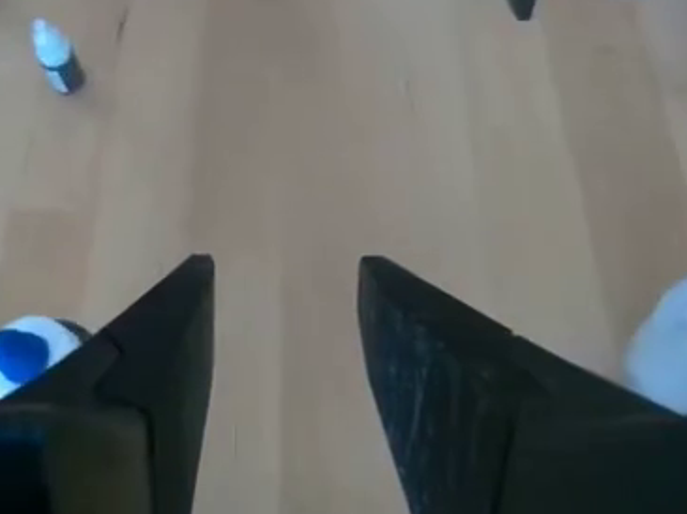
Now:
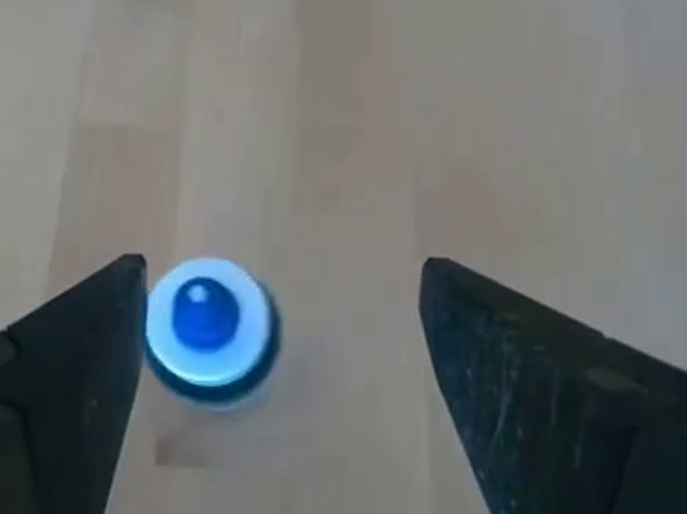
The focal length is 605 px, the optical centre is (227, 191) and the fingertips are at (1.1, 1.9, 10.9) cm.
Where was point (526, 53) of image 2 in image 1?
[381, 142]
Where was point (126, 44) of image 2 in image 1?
[57, 144]
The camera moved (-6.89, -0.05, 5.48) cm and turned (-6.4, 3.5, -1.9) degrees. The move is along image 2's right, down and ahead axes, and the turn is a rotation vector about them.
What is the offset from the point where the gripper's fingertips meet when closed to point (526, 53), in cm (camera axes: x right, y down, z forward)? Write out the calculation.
In image 1: (381, 142)
Lens distortion: small
Corrected for the turn = (381, 142) rotated by (6.4, -3.5, 1.9) degrees = (347, 79)
Parallax in x = 347 - 526 = -179 px
Pixels from centre = 347 - 227 = 120 px
Depth = (focal length × move right - pixels from centre × move ahead) / parallax = (605 × (-6.89) - 120 × 5.48) / (-179) = (-4168.45 - 657.6) / (-179) = -4826.05 / (-179) = 27.0 cm
Right of the camera ≈ 13.5 cm
Down from the camera ≈ -6.2 cm
Offset = (right, down, depth) - fingertips = (13.5, -6.2, 27.0) - (1.1, 1.9, 10.9) = (12.4, -8.1, 16.1) cm
Would closing now pinch that exact spot? no
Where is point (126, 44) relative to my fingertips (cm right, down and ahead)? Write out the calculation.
In image 1: (57, 144)
Lens distortion: small
Corrected for the turn = (57, 144) rotated by (6.4, -3.5, 1.9) degrees = (16, 67)
Parallax in x = 16 - 126 = -110 px
Pixels from centre = 16 - 227 = -211 px
Depth = (focal length × move right - pixels from centre × move ahead) / parallax = (605 × (-6.89) - (-211) × 5.48) / (-110) = (-4168.45 - (-1156.28)) / (-110) = -3012.17 / (-110) = 27.4 cm
Right of the camera = (x - centre x) × depth / focal length = (126 - 227) × 27.4 / 605 = -4.6 cm
Down from the camera = (y - centre y) × depth / focal length = (44 - 191) × 27.4 / 605 = -6.7 cm
Offset = (right, down, depth) - fingertips = (-4.6, -6.7, 27.4) - (1.1, 1.9, 10.9) = (-5.7, -8.6, 16.5) cm
Would closing now pinch that exact spot? no
